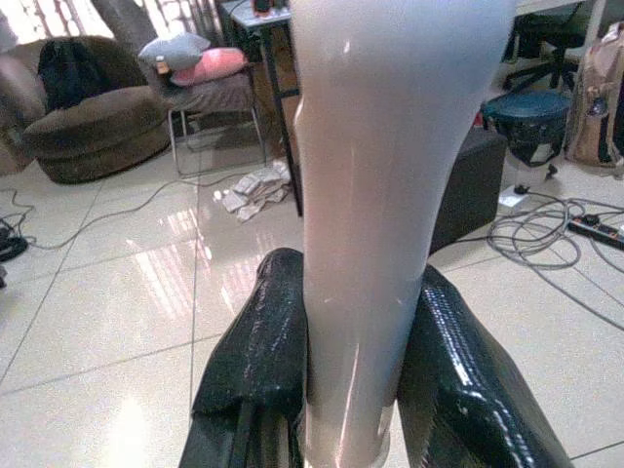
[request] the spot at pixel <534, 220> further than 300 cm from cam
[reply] Nope
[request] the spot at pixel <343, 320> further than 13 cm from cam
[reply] Nope
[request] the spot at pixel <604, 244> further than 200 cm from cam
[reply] Nope
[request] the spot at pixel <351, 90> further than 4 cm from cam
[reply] Yep
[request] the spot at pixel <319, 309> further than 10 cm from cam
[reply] Nope
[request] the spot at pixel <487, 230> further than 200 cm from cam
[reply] Nope
